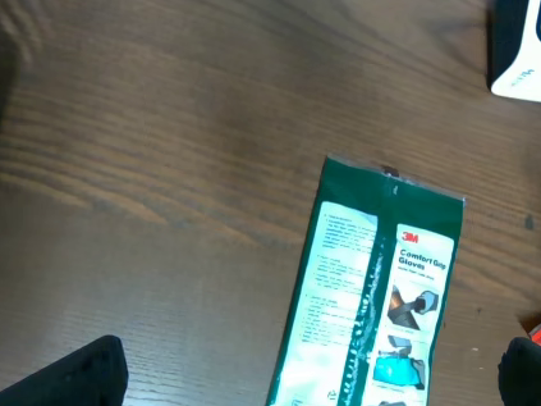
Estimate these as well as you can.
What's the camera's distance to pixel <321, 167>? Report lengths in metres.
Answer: Looks like 0.37 m.
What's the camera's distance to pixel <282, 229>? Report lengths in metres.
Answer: Looks like 0.36 m.
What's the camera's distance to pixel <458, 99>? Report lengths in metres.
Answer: Looks like 0.41 m.
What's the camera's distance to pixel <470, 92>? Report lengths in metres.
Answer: Looks like 0.41 m.
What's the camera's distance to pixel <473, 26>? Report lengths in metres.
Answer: Looks like 0.42 m.
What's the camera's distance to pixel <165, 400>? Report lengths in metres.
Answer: Looks like 0.33 m.
